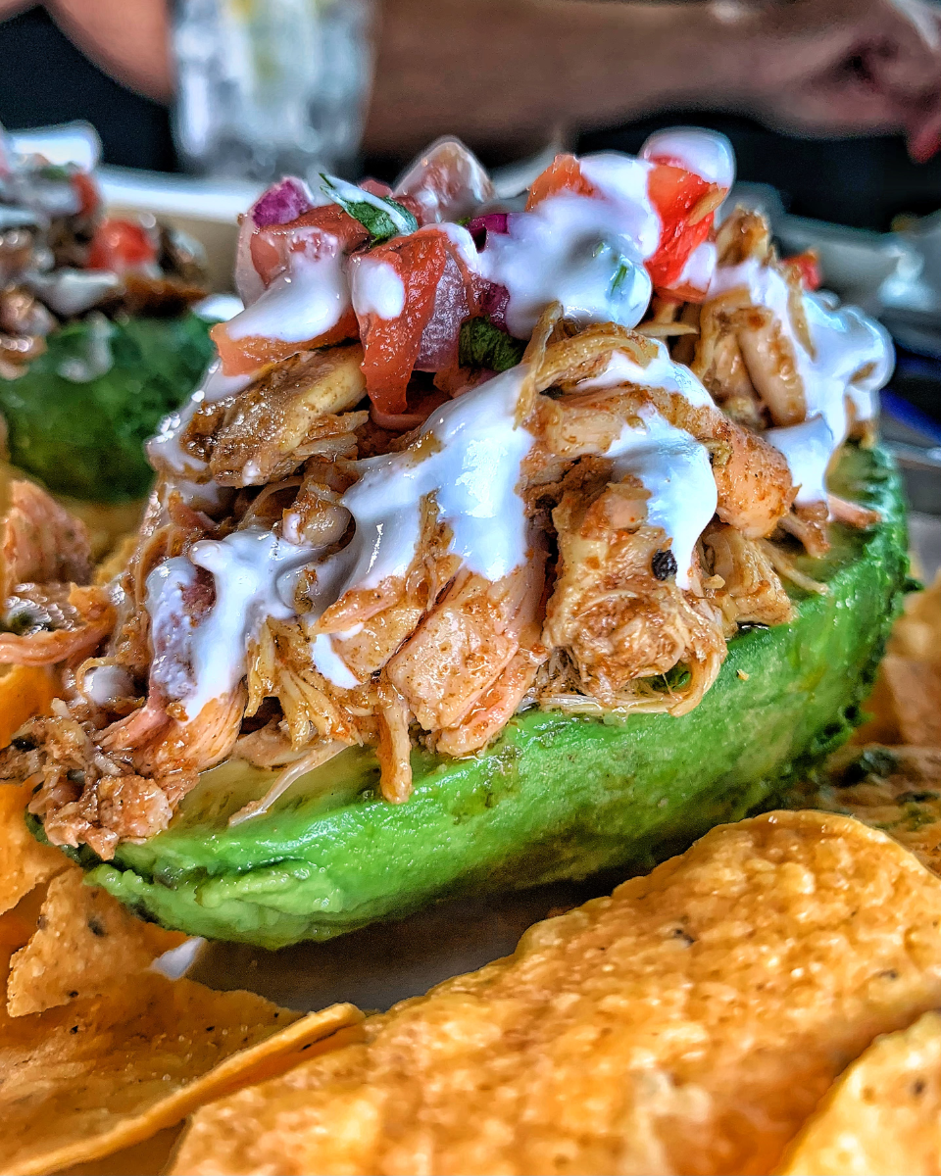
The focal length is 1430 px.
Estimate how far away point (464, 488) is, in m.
0.160
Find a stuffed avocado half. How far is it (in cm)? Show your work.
Pixel: (535, 777)
Endpoints: (153, 918), (900, 607)
Span in the image = √((900 − 153)² + (918 − 607)²) = 809 px
Actual span ≈ 9.9 cm
Distance from the camera = focal length × actual span / span in the image = 1430 × 9.9 / 809 = 17.5 cm
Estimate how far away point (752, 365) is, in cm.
18.7
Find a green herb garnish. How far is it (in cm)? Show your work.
Pixel: (370, 210)
Endpoints: (320, 177), (413, 231)
Span in the image = √((413 − 320)² + (231 − 177)²) = 108 px
Actual span ≈ 1.3 cm
Distance from the camera = focal length × actual span / span in the image = 1430 × 1.3 / 108 = 17.2 cm
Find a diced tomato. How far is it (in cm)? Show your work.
Pixel: (419, 316)
Endpoints: (383, 412), (445, 233)
Span in the image = √((445 − 383)² + (412 − 233)²) = 189 px
Actual span ≈ 2.2 cm
Distance from the camera = focal length × actual span / span in the image = 1430 × 2.2 / 189 = 16.6 cm
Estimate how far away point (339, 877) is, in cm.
16.4
